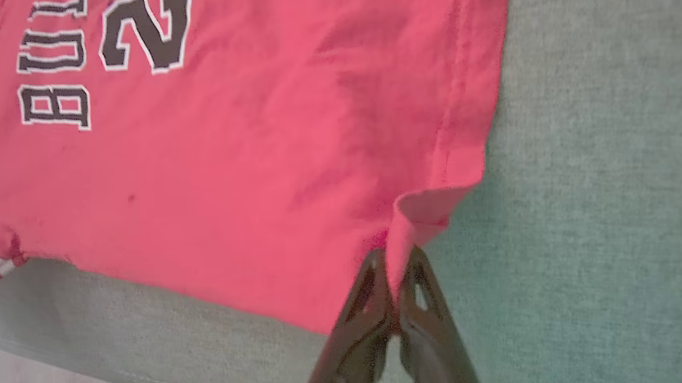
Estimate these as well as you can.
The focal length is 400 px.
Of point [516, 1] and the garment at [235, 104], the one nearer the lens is point [516, 1].
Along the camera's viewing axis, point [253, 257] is 164 mm out.
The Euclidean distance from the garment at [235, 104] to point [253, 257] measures 65 mm.
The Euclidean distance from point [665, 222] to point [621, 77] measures 49 mm.
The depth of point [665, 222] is 116 mm.
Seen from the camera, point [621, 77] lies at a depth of 124 mm.
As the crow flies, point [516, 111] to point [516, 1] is 39 mm.
